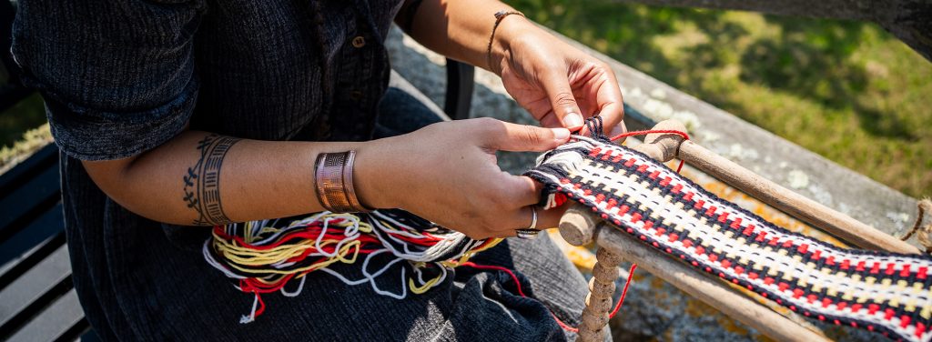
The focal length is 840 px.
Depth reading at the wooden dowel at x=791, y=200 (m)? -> 0.743
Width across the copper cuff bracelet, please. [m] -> 0.034
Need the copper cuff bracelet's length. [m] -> 0.055
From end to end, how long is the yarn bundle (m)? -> 0.300
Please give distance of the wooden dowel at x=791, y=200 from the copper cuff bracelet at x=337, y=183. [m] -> 0.404
